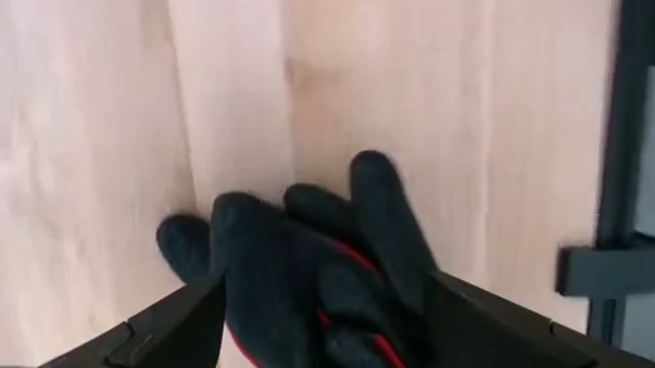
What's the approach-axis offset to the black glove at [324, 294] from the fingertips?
The black glove at [324, 294]: 3.9 centimeters.

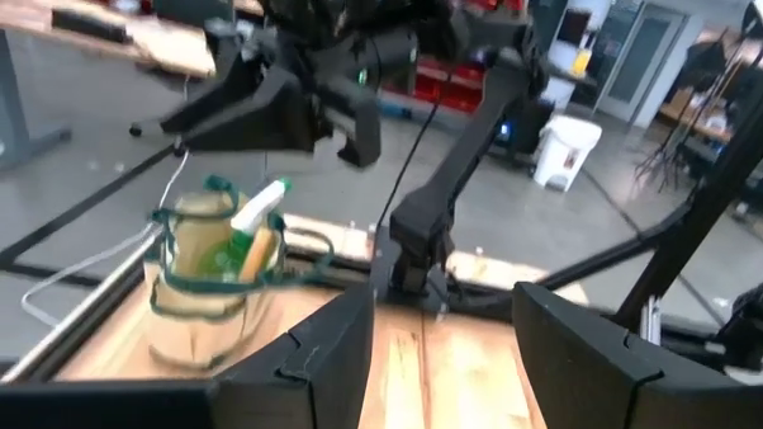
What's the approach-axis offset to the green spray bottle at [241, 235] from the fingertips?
The green spray bottle at [241, 235]: 35.1 centimeters.

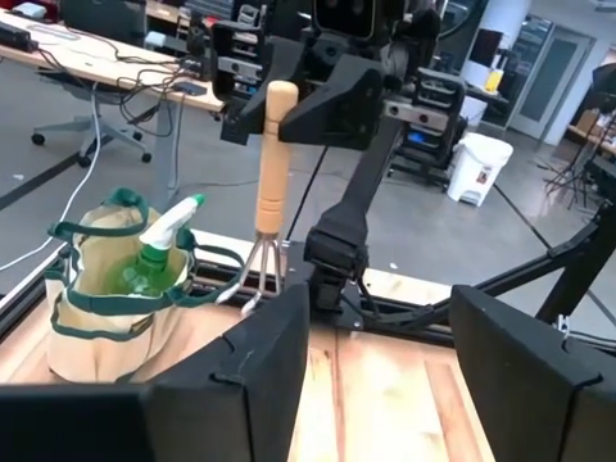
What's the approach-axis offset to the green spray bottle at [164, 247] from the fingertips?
The green spray bottle at [164, 247]: 34.5 centimeters.

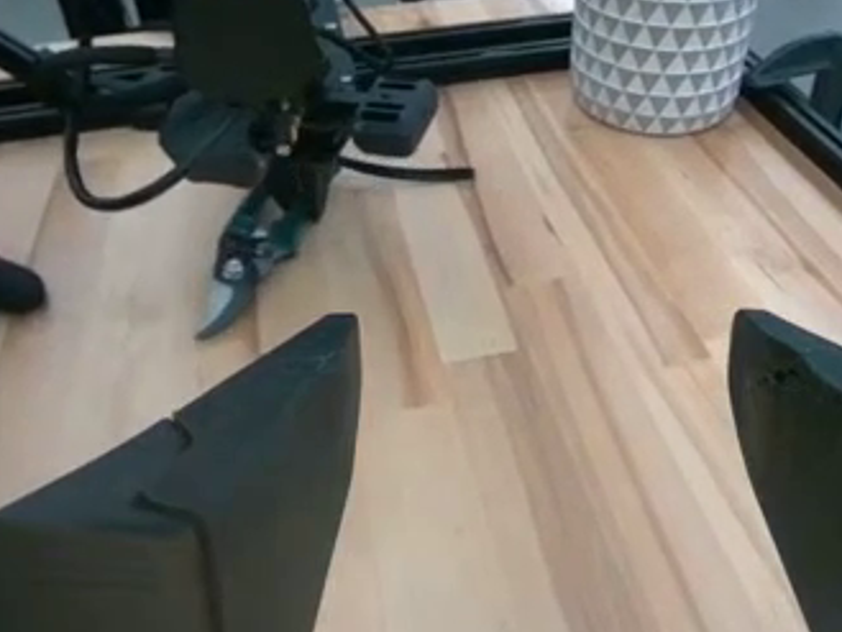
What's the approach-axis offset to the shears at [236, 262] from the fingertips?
The shears at [236, 262]: 34.7 centimeters.

